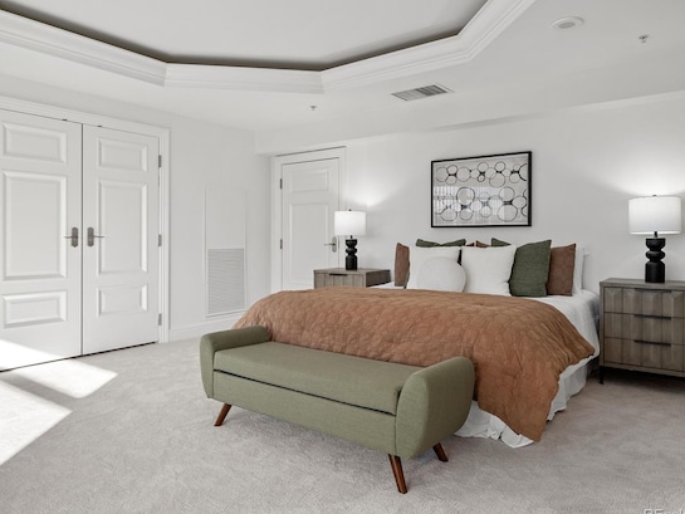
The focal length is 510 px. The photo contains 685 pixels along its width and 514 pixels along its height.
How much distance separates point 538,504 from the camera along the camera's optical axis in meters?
1.98

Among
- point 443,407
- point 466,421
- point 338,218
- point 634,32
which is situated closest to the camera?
point 443,407

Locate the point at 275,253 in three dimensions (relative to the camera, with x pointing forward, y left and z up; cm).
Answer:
(621, 82, 5)

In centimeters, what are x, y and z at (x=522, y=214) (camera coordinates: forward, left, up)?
(451, -156, 37)

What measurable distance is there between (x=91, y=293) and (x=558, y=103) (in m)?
4.23

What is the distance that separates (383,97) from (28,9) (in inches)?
108

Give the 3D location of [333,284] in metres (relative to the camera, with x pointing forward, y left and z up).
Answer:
(5.08, 0.09, -0.28)

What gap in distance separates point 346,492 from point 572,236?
10.3 ft

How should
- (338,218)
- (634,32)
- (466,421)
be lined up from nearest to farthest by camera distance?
(466,421) < (634,32) < (338,218)

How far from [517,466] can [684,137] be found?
2.94 m

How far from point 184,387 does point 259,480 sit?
155 centimetres

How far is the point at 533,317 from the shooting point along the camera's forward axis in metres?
2.81

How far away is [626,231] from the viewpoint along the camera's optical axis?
13.4 feet

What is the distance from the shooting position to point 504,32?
3.17 m

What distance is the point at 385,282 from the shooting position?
5.27 meters

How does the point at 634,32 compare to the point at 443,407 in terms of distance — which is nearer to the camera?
the point at 443,407

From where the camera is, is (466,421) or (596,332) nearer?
(466,421)

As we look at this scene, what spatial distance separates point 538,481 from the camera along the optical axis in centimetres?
217

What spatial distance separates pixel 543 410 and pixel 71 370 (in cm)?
343

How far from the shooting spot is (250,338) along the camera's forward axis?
3.07 metres

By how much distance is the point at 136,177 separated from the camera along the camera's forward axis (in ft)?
15.6

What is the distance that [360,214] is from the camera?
5179 millimetres

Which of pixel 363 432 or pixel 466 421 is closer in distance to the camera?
pixel 363 432
